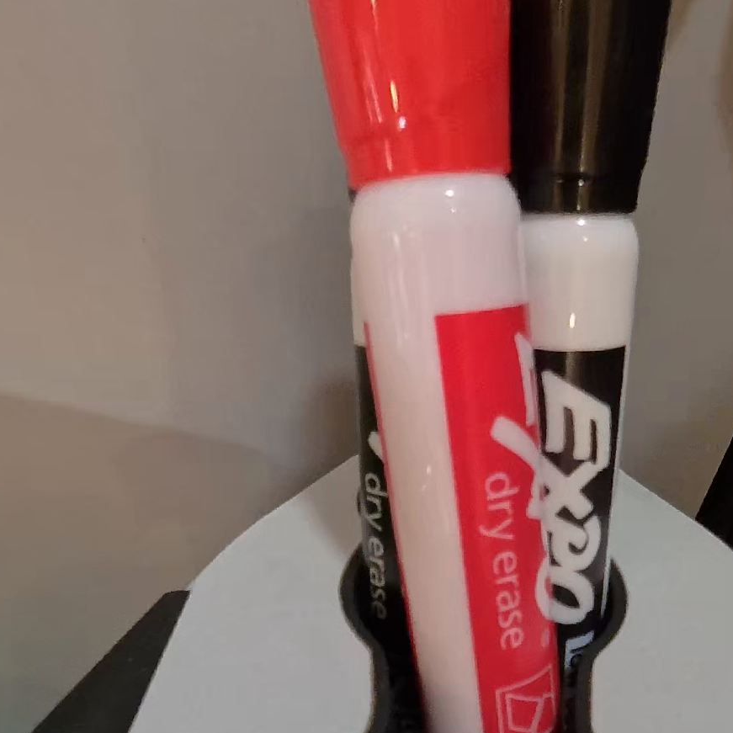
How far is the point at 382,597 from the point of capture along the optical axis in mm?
86

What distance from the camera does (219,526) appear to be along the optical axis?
5.70 inches

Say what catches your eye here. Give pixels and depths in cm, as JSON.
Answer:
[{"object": "red-capped marker", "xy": [424, 153], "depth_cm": 6.6}, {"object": "black-capped marker", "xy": [591, 66], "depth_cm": 7.2}]

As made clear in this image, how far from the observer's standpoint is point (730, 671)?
6.8 cm

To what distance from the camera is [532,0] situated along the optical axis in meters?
0.07

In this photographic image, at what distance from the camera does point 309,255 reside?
13.7cm

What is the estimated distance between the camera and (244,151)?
133mm

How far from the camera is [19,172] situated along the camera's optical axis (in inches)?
5.11

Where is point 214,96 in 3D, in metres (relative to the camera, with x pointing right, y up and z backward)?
(-0.022, 0.040, -0.131)

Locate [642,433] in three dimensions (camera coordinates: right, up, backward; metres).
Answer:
(0.066, -0.017, -0.153)

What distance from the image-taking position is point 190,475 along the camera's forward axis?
14.2 centimetres
